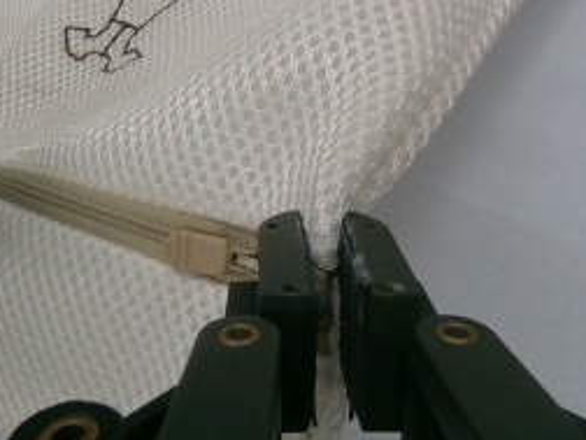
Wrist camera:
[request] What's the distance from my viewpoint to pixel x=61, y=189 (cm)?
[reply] approx. 16.3 centimeters
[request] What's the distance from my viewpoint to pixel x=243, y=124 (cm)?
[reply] approx. 13.1 centimeters
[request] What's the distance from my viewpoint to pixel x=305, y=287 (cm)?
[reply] approx. 7.8 centimeters
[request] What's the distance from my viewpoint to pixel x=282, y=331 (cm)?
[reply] approx. 7.7 centimeters
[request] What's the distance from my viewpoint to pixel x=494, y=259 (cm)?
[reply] approx. 17.3 centimeters
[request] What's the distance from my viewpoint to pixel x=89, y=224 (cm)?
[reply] approx. 15.6 centimeters
